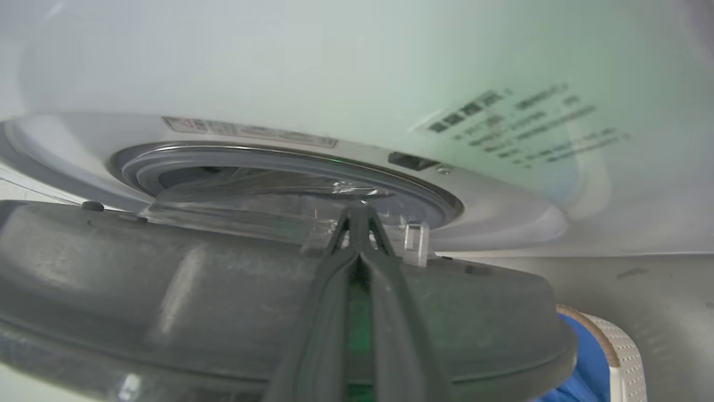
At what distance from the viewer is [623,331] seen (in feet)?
1.226

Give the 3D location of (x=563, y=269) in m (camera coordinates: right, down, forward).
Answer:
(0.372, 0.128, 0.476)

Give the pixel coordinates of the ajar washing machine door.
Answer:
(167, 301)

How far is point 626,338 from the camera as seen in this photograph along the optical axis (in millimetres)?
360

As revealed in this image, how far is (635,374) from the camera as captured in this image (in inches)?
12.73

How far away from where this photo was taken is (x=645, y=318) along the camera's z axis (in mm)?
380

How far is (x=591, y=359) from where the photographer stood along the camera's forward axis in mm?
359

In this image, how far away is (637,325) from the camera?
387 millimetres

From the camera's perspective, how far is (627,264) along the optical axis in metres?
0.410

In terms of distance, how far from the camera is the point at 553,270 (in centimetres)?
48.7
